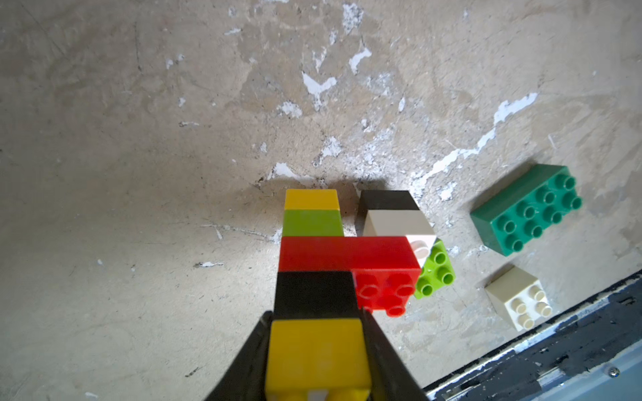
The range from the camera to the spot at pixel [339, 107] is 14.7 centimetres.
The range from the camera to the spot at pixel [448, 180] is 16.6 centimetres.
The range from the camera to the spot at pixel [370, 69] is 14.4 centimetres.
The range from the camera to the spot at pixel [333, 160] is 15.3 centimetres.
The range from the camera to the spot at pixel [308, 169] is 15.3 centimetres.
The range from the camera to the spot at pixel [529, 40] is 15.2 centimetres.
